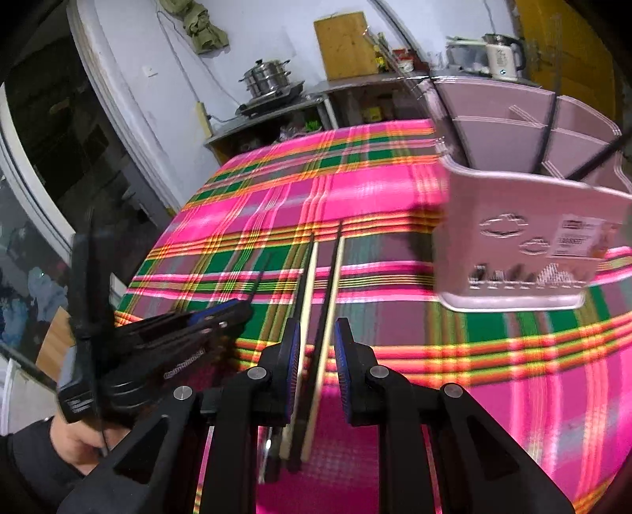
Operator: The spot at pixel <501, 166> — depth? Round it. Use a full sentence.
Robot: The distance from the camera to the spot at pixel <501, 166> is 11 cm.
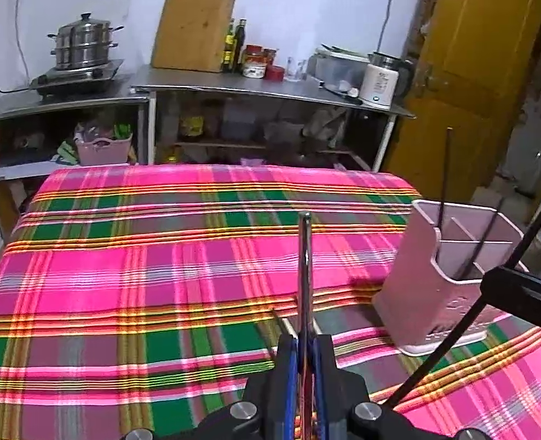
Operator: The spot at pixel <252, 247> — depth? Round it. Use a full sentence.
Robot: The distance from the camera to the spot at pixel <252, 247> is 44 cm.
